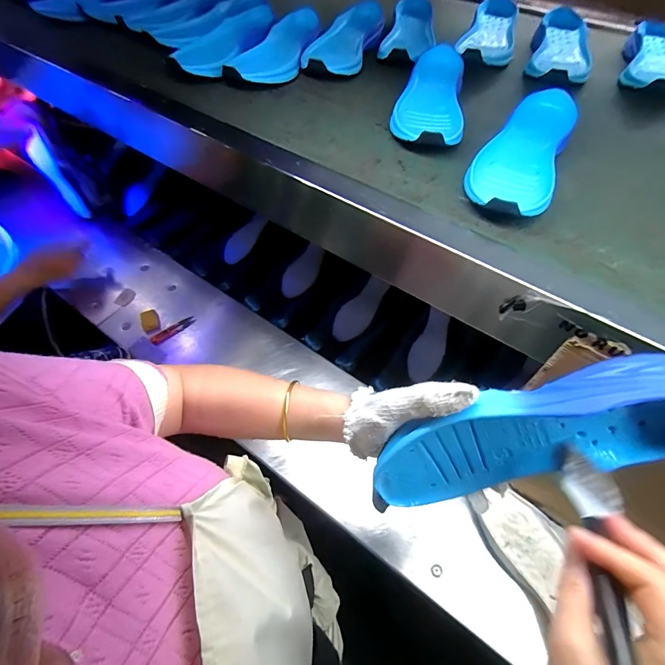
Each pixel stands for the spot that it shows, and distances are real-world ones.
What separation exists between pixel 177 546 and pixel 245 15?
2.729 feet

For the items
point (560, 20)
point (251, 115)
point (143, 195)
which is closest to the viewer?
point (251, 115)

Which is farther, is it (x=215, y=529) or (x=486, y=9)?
(x=486, y=9)

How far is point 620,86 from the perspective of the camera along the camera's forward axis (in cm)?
58.5

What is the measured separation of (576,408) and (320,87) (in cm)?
58.0

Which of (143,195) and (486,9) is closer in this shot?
(486,9)

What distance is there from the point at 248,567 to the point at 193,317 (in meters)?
0.676

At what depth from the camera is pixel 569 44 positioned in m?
0.641

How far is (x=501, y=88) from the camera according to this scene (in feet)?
1.995

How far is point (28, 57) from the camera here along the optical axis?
640 millimetres

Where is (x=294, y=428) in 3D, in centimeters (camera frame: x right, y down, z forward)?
(-3.8, 9.6, 37.1)

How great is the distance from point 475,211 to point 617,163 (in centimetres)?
22.0

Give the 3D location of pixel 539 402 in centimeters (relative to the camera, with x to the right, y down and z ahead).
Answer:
(14.9, 5.0, 26.6)

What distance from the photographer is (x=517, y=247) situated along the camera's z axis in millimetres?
385

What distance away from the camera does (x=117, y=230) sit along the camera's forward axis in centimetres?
103.4

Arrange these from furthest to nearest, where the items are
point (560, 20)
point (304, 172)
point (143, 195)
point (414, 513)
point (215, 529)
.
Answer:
1. point (143, 195)
2. point (414, 513)
3. point (560, 20)
4. point (304, 172)
5. point (215, 529)

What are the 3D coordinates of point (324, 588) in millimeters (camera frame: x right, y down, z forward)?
(-10, 278, 408)

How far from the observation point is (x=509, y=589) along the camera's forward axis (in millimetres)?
744

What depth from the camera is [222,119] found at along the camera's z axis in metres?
0.527

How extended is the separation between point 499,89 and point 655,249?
39.3 cm

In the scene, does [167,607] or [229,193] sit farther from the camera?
[229,193]

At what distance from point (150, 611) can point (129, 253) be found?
0.983 meters

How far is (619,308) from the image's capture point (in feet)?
1.117
